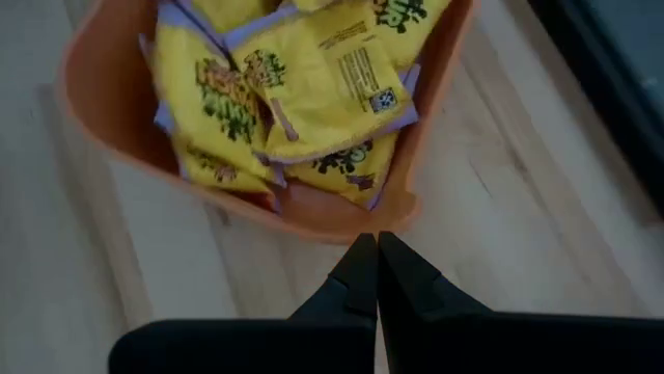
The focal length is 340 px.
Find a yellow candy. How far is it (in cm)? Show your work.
Pixel: (314, 63)
Opposite edges: (265, 100), (388, 59)
Size in the image = sqrt((388 - 265)^2 + (100 - 59)^2) = 130 px
Actual size: about 6.3 cm
Depth = focal length * actual size / size in the image = 340 * 6.3 / 130 = 16.5 cm
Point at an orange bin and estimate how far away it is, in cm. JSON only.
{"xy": [107, 81], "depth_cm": 14.1}
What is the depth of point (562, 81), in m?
0.222
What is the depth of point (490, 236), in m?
0.197
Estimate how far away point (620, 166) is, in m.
0.210
